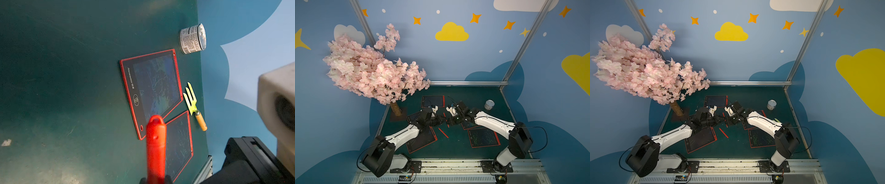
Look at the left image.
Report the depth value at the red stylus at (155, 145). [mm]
It's about 77 millimetres away.
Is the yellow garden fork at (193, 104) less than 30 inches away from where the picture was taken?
Yes
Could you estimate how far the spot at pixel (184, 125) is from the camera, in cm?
Close to 45.9 centimetres.
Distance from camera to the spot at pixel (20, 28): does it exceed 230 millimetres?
No
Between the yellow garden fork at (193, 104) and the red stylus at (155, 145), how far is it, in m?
Close to 0.467 metres.
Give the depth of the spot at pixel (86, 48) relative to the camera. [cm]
About 20.9 centimetres from the camera.
